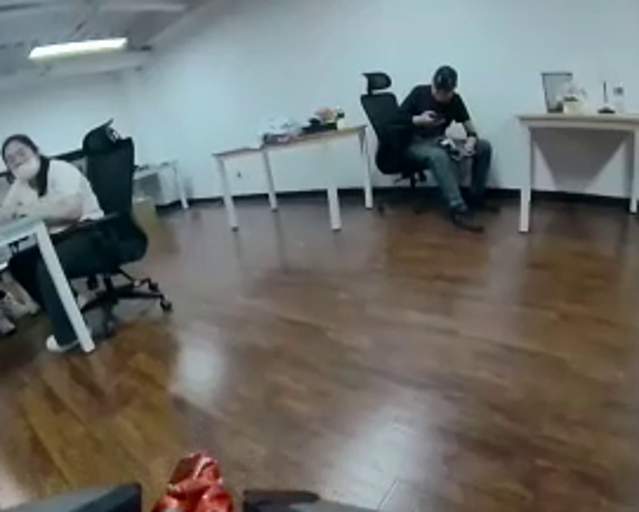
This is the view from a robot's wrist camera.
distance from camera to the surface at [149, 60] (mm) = 4446
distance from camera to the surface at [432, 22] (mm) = 2892
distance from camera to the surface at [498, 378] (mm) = 1103
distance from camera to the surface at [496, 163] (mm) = 3108
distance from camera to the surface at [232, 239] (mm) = 2953
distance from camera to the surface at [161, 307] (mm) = 1824
